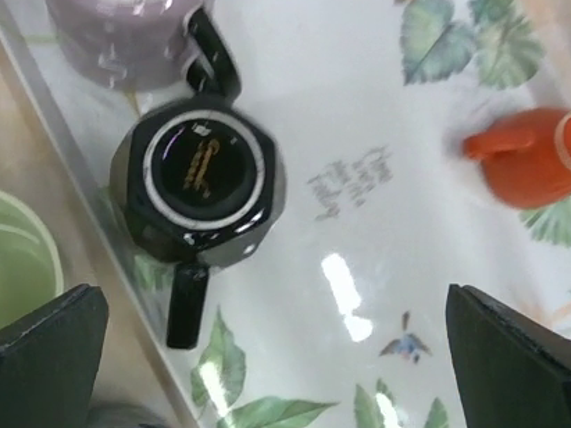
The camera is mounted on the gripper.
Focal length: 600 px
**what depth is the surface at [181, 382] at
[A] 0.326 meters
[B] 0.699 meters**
A

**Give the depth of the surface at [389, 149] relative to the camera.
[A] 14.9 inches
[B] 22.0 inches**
A

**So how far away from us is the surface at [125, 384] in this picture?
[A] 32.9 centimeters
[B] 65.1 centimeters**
A

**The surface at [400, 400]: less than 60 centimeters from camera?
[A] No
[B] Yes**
B

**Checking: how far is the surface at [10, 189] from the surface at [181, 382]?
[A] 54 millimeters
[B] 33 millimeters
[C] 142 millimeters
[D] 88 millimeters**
C

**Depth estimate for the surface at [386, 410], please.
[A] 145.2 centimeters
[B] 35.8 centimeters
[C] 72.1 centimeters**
B

